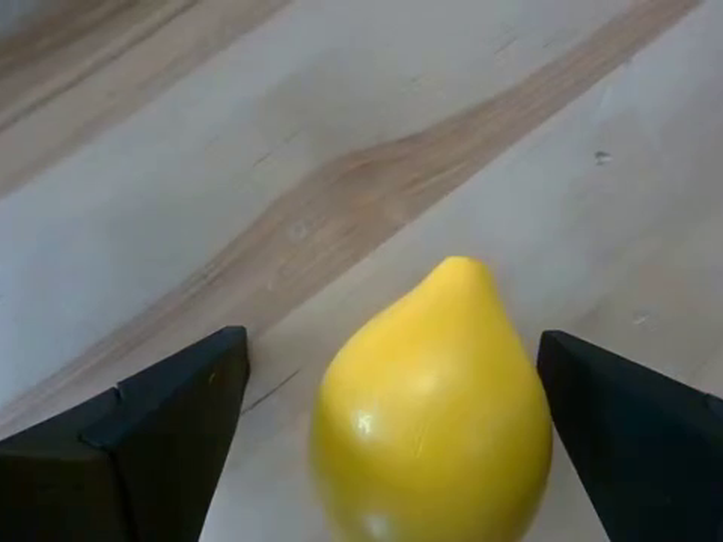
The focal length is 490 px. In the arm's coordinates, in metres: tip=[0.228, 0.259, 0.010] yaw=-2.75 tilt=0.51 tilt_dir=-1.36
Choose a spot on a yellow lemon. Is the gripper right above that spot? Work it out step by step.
Yellow lemon: pixel (431, 437)
Going straight down, the gripper lands at: (397, 360)
Error right in the image ≈ 0.000 m
Error up in the image ≈ -0.011 m
Image right, in the arm's axes = (cos(yaw), sin(yaw)) = (cos(-2.75), sin(-2.75)) = (-0.924, -0.382)
Image up, in the arm's axes = (-sin(yaw), cos(yaw)) = (0.382, -0.924)
Move = error right × image right + error up × image up = 0.000 × (-0.924, -0.382) + (-0.011) × (0.382, -0.924) = (-0.004, 0.010) m
Goal = tip + move = (0.228, 0.259) + (-0.004, 0.010) = (0.224, 0.269) m
Length of the move = √((-0.004)² + 0.010²) = 0.011 m
Lined up (within 0.02 m)? 0.011 < 0.02, so yes
